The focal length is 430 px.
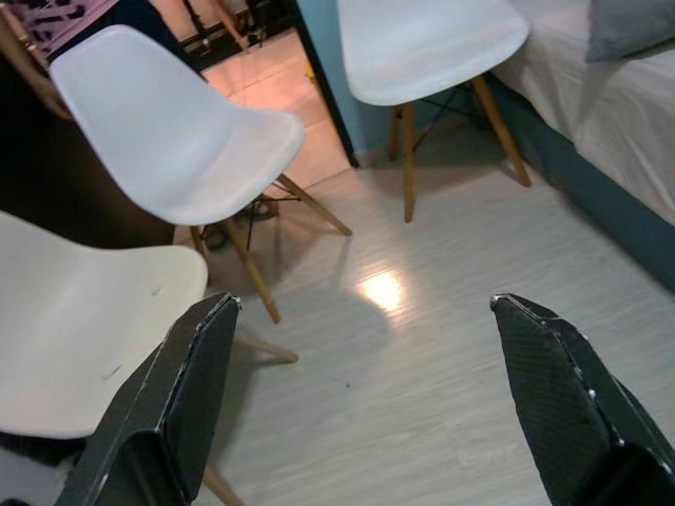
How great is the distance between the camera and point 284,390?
0.983 metres

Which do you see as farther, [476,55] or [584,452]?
[476,55]

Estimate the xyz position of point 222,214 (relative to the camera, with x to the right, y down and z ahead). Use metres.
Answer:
(-0.242, -0.078, 0.886)

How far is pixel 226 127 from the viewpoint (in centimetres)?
113.2

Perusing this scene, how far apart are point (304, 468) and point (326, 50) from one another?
1.069m

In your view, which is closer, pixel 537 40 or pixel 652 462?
pixel 652 462

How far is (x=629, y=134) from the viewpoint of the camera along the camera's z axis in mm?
717

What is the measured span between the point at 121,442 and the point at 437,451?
0.834m

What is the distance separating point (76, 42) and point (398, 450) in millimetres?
1198

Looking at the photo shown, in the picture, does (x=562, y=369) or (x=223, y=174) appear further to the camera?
(x=223, y=174)

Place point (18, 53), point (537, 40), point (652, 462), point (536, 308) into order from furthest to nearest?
point (18, 53) → point (537, 40) → point (536, 308) → point (652, 462)

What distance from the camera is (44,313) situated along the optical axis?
2.736 feet

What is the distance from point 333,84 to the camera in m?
1.292

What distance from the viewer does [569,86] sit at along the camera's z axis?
814 mm

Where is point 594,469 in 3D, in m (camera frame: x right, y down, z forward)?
(0.043, 0.036, 0.072)

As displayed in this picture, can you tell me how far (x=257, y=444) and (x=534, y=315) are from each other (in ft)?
3.083

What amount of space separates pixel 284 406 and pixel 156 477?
943 mm

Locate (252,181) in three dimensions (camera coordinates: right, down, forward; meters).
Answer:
(-0.185, -0.150, 0.913)

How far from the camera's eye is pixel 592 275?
90.0cm

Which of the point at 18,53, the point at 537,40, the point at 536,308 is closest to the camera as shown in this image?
the point at 536,308

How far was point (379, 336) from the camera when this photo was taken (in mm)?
991

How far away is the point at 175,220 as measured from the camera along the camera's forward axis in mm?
906

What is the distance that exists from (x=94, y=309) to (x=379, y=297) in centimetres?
61.7
